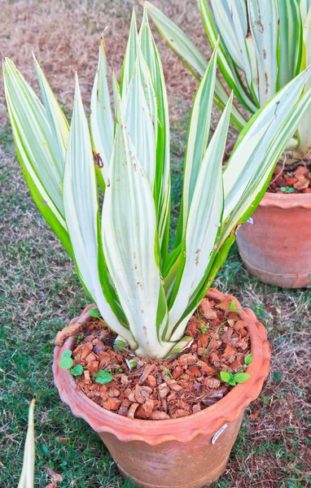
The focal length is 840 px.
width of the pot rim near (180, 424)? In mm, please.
Around 299 mm.
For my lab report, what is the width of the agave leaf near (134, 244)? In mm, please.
Around 68 mm.
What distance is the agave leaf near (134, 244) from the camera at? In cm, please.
Around 115.8 cm.
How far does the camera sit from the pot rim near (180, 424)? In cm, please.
Around 125.2 cm.
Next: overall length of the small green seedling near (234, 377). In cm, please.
Around 4.3 cm.
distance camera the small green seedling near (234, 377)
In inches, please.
Around 51.5 in.
